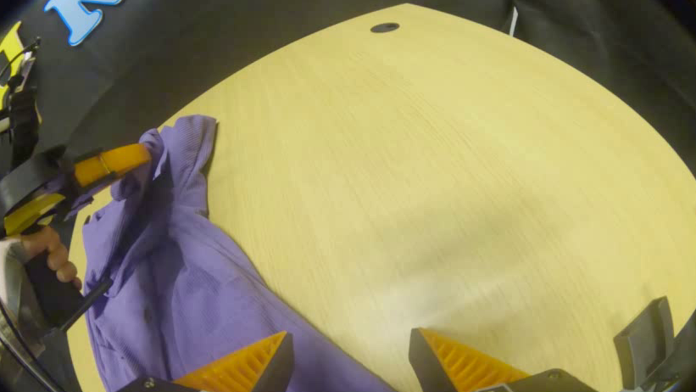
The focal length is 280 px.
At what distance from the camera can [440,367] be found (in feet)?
0.295

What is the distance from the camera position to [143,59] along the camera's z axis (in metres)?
0.374

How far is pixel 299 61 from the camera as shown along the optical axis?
439mm

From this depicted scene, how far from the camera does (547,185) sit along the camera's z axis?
165mm

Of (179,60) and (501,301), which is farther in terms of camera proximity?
(179,60)

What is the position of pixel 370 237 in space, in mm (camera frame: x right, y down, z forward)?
(16, 32, 186)

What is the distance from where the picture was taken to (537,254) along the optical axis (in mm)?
141

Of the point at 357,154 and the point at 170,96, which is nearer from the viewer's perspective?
the point at 357,154

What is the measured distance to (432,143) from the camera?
0.722ft

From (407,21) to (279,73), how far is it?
27.9cm

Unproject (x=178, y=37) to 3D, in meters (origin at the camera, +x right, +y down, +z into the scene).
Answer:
(-0.340, -0.376, 0.380)

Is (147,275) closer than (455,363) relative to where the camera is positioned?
No

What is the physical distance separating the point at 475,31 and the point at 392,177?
1.209ft

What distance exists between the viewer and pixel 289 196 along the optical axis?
23.6cm

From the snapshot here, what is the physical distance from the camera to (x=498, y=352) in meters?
0.115

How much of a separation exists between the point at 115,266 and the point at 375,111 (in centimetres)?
37.4

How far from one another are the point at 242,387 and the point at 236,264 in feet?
0.467

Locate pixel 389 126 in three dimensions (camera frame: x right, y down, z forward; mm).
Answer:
(40, -75, 250)

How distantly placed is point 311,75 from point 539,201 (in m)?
0.368

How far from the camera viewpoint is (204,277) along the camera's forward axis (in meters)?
0.199

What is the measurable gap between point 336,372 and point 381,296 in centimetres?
6.3

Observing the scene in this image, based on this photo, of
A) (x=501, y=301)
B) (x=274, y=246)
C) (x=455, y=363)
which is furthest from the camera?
(x=274, y=246)

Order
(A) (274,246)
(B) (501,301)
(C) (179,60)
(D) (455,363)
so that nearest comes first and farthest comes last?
1. (D) (455,363)
2. (B) (501,301)
3. (A) (274,246)
4. (C) (179,60)
